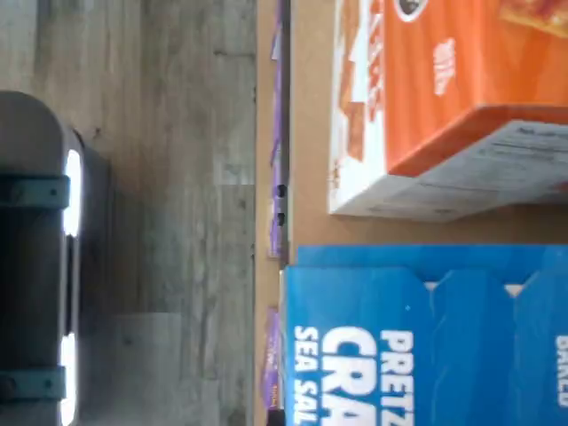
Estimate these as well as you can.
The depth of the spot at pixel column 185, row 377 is 0.997 m.
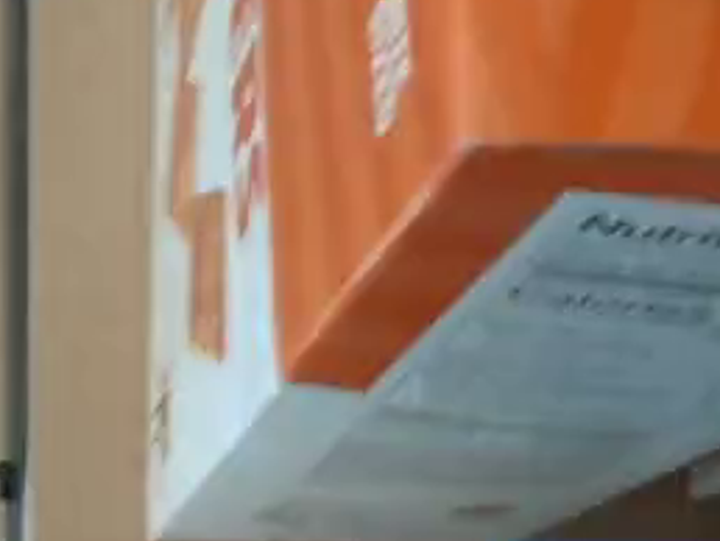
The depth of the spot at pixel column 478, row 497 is 0.277 m.
